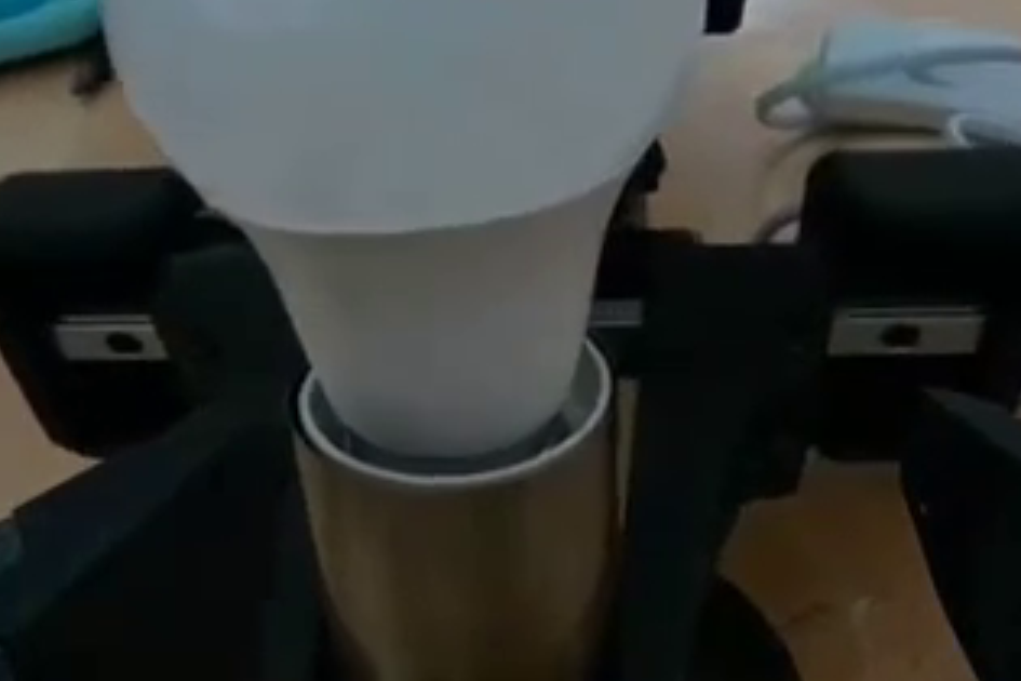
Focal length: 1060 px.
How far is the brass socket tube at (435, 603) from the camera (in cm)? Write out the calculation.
Physical size ≈ 3.3 cm
Edges: (333, 617), (606, 582)
Size in pixels = √((606 − 333)² + (617 − 582)²) = 275 px
Depth = focal length × physical size ÷ size in pixels = 1060 × 3.3 ÷ 275 = 12.7 cm
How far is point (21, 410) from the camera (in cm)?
26.9
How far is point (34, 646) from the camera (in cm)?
6.2
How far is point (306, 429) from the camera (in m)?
0.120
